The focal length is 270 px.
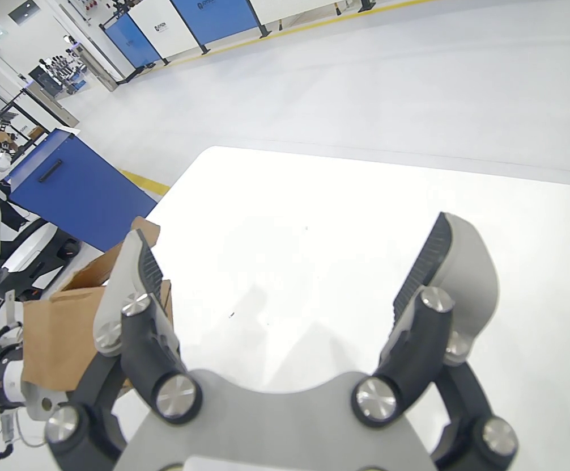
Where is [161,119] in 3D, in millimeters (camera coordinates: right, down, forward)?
(-1622, -1555, 3462)

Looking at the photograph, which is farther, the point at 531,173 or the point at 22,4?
the point at 22,4

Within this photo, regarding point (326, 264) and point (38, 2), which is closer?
point (326, 264)

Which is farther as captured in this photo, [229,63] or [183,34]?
[183,34]

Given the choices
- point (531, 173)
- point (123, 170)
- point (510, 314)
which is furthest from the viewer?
point (123, 170)

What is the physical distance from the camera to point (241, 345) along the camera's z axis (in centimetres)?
45.3

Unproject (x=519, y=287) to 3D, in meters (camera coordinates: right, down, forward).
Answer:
(0.296, 0.065, 0.343)

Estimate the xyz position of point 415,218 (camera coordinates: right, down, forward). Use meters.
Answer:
(0.221, -0.028, 0.450)

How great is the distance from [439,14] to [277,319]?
9.222ft

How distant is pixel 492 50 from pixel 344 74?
0.97 meters

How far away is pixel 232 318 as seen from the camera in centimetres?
48.9

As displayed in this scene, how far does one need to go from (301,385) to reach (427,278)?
14.11 inches

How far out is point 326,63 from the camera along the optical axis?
2.37m

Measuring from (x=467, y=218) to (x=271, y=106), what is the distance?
7.409ft

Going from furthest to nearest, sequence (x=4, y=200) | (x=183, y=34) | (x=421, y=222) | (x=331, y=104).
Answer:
(x=183, y=34) → (x=4, y=200) → (x=331, y=104) → (x=421, y=222)

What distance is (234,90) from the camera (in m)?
2.93

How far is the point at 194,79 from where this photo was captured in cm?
384.0

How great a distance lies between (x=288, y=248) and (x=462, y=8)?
8.829ft

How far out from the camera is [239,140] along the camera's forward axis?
88.55 inches

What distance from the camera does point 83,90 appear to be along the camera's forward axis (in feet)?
18.91

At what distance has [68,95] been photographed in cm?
564.7

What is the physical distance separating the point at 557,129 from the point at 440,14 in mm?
1598

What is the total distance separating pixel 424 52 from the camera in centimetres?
184.1
